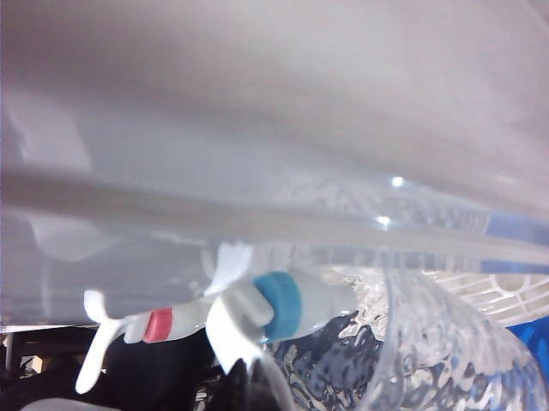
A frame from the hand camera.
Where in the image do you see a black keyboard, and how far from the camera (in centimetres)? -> not in this picture
Is the red-banded tap located at x=159, y=325 further left than the gripper is? True or false? -> true
